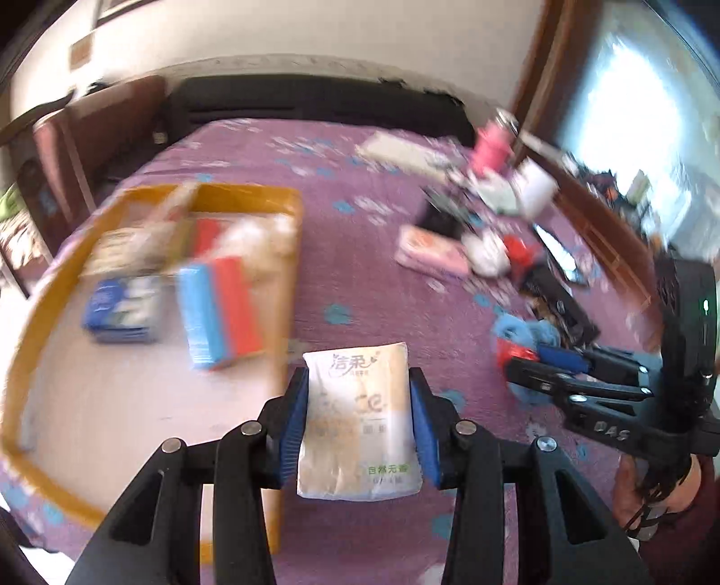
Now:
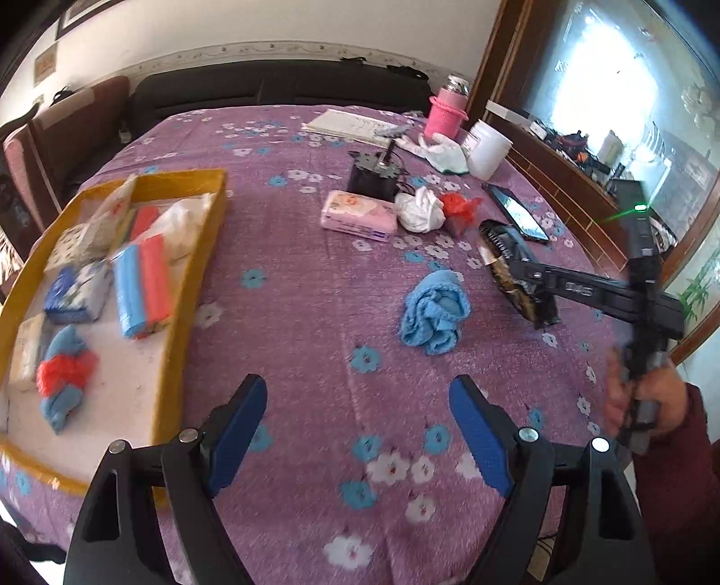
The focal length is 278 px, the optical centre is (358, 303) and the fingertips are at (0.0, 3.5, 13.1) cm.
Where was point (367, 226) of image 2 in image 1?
[443, 267]
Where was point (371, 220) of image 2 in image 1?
[447, 262]
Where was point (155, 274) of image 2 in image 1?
[237, 300]
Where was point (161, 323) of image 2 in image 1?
[245, 356]
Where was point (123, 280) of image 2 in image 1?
[200, 303]
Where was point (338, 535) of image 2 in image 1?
[431, 565]
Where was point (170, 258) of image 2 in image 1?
[249, 283]
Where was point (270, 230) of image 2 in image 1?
[344, 261]
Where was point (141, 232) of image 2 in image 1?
[207, 247]
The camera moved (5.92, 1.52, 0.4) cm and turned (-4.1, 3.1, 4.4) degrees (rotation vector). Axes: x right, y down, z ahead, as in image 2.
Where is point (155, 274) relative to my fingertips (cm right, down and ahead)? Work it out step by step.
Same point in image 1: (237, 300)
Lens distortion: too large to triangulate
Depth: about 16.7 cm
Right of the camera: about -15.3 cm
Down from the camera: about -2.1 cm
From the fingertips = (right, down, depth) - fingertips = (-15.3, -2.1, 16.7) - (0.0, 3.5, 13.1) = (-15.3, -5.6, 3.6) cm
Would the fingertips close on that exact spot? no
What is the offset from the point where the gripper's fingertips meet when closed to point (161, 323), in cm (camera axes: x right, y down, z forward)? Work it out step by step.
Same point in image 1: (245, 356)
Lens distortion: too large to triangulate
Depth: about 16.3 cm
Right of the camera: about -14.2 cm
Down from the camera: about 1.5 cm
From the fingertips = (right, down, depth) - fingertips = (-14.2, 1.5, 16.3) - (0.0, 3.5, 13.1) = (-14.2, -2.0, 3.2) cm
Would the fingertips close on that exact spot? no
